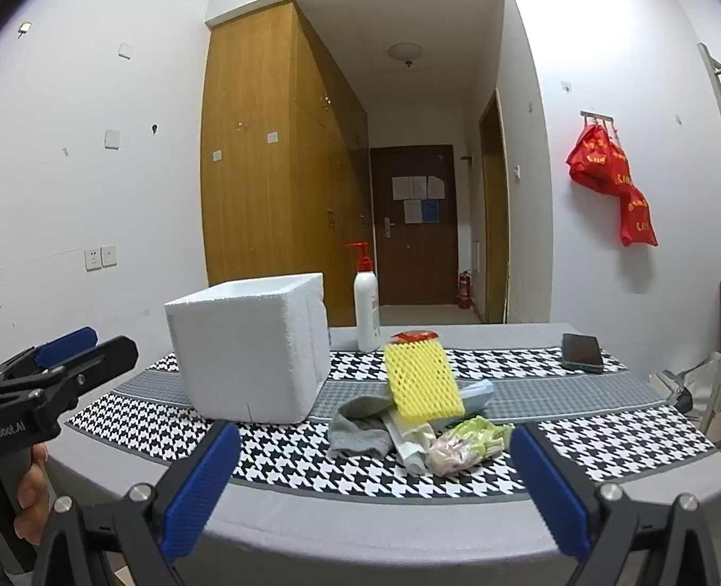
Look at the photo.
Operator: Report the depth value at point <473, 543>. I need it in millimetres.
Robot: 175 mm
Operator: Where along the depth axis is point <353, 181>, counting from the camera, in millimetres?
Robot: 3047 mm
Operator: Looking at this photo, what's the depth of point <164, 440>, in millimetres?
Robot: 328 mm
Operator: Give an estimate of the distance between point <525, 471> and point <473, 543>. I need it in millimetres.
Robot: 156 mm
